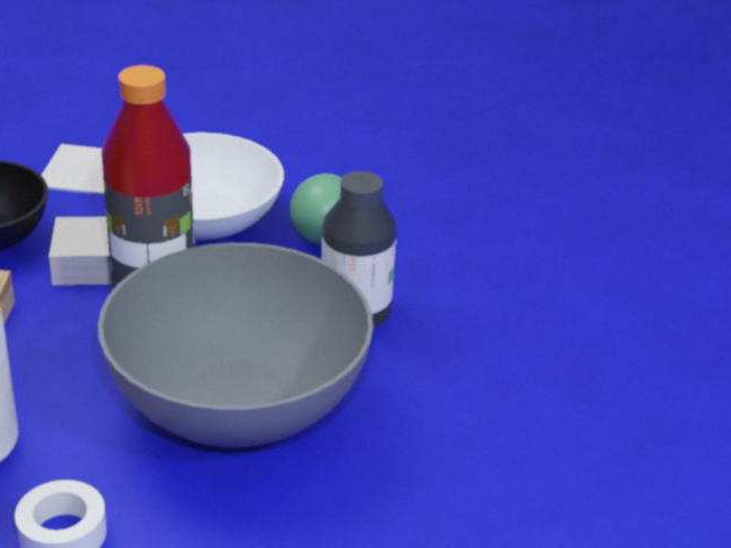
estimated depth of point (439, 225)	112.2 cm
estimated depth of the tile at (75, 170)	116.1 cm
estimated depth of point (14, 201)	109.9 cm
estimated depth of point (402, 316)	101.8 cm
